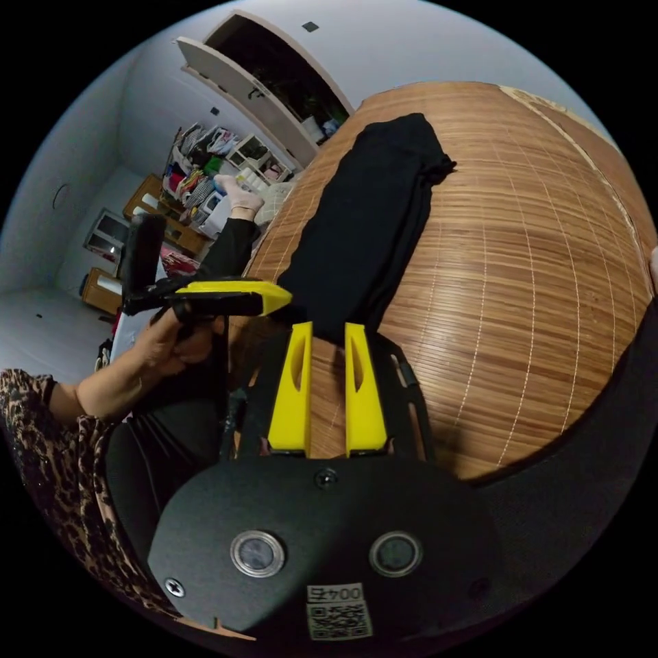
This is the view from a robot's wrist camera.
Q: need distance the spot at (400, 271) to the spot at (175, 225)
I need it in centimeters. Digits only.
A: 419.7
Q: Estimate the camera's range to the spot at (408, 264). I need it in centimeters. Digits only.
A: 21.6
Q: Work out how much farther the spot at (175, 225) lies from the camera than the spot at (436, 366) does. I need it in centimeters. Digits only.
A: 232.7
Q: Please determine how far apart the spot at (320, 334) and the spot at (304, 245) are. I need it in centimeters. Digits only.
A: 16.7
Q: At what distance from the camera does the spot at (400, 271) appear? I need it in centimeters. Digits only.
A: 21.4
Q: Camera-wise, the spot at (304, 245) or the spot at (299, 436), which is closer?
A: spot at (299, 436)
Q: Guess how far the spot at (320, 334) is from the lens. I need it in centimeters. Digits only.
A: 24.2
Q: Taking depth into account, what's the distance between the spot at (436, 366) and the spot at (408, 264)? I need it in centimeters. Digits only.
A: 12.5
